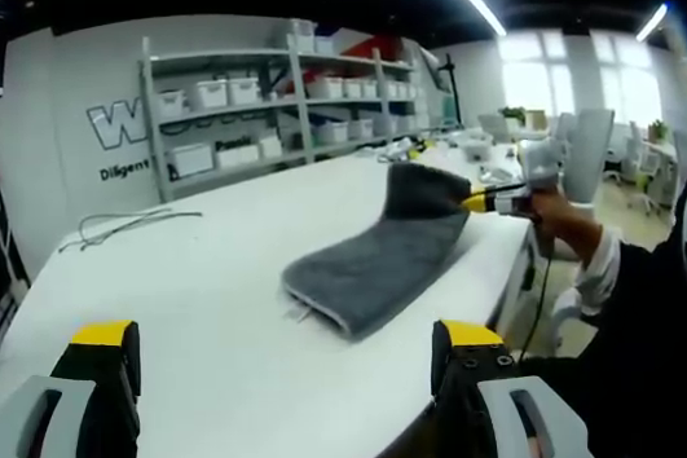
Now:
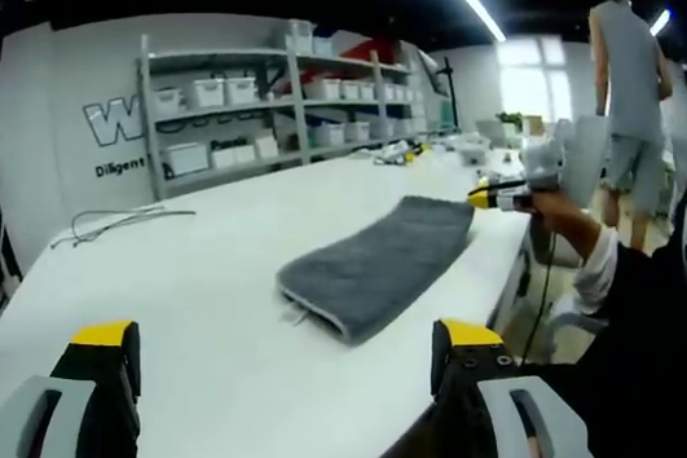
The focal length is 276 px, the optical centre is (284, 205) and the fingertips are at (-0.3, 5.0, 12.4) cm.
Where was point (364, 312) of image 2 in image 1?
[366, 309]
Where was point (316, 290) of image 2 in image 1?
[319, 288]
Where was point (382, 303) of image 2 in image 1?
[384, 299]
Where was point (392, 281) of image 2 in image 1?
[394, 278]
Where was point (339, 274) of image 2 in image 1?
[342, 272]
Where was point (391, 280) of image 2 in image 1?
[393, 276]
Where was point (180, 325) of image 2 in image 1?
[187, 325]
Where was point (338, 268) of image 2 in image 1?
[341, 266]
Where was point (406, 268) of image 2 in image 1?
[408, 265]
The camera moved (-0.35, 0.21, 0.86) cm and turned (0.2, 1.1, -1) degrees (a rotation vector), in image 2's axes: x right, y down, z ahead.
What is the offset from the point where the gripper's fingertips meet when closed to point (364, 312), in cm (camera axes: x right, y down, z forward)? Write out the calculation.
In image 1: (366, 309)
Lens distortion: small
Without the rotation = (366, 309) rotated by (-0.2, -1.1, 1) degrees = (359, 311)
Shift in x = 359 − 364 = -5 px, too small to triangulate
Depth ≈ 26.9 cm
Right of the camera ≈ 8.5 cm
Down from the camera ≈ 11.4 cm
From the fingertips = (right, down, depth) − fingertips = (8.5, 11.4, 26.9) − (-0.3, 5.0, 12.4) = (8.8, 6.4, 14.5) cm
Between the fingers? no
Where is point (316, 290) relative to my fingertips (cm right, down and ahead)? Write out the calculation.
In image 1: (319, 288)
Lens distortion: small
Without the rotation = (319, 288) rotated by (-0.2, -1.1, 1) degrees = (312, 289)
Shift in x = 312 − 316 = -4 px, too small to triangulate
Depth ≈ 31.7 cm
Right of the camera ≈ 3.8 cm
Down from the camera ≈ 10.1 cm
From the fingertips = (right, down, depth) − fingertips = (3.8, 10.1, 31.7) − (-0.3, 5.0, 12.4) = (4.1, 5.1, 19.3) cm
Between the fingers? no
